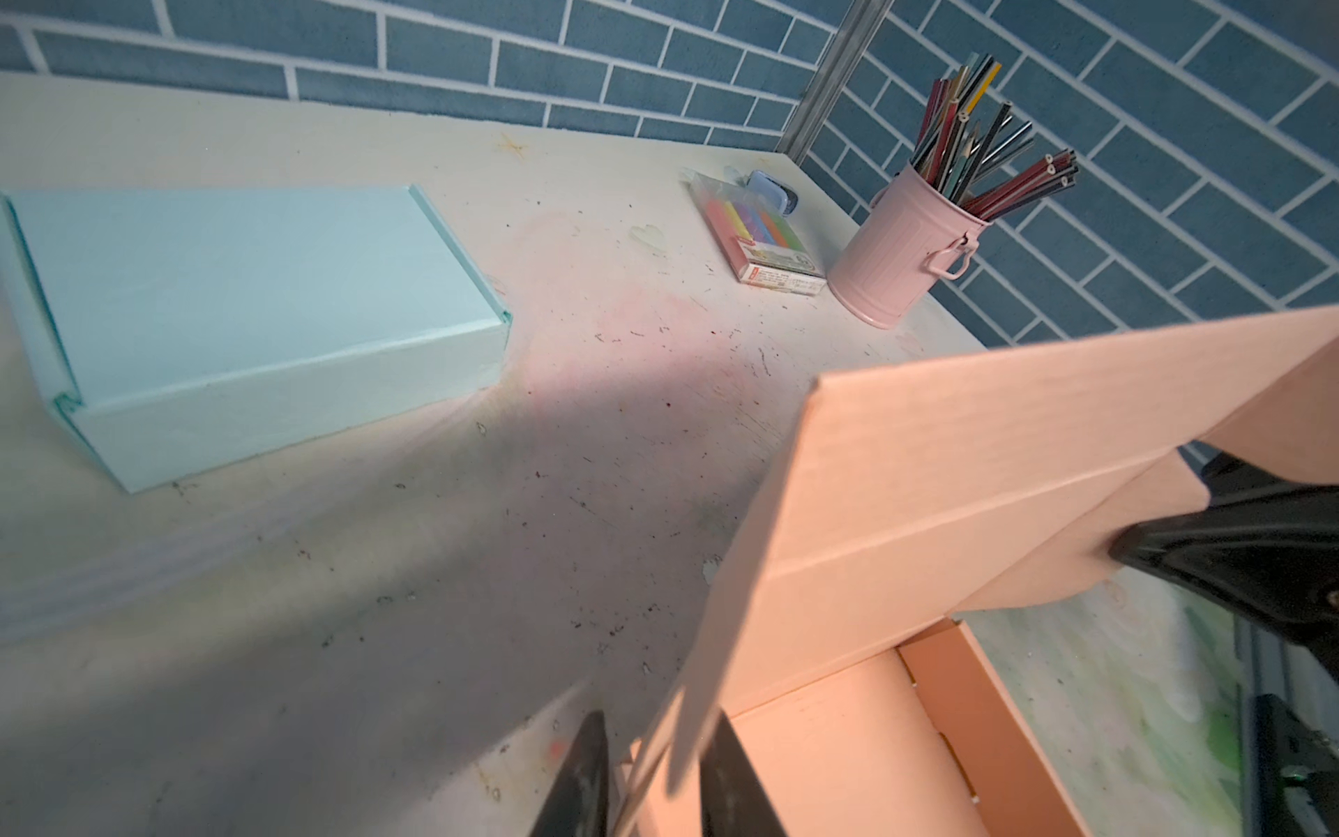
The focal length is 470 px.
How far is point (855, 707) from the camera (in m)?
0.225
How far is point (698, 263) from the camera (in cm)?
42.2
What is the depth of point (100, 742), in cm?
13.6
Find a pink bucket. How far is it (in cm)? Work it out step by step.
Position in the image: (918, 234)
Edge pixels: (862, 225), (936, 279)
Apparent size = √((936 − 862)² + (279 − 225)²) = 92 px
True size ≈ 8.6 cm
Depth = focal length × true size / apparent size = 470 × 8.6 / 92 = 43.9 cm
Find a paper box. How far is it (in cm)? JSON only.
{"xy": [234, 323], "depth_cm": 17.5}
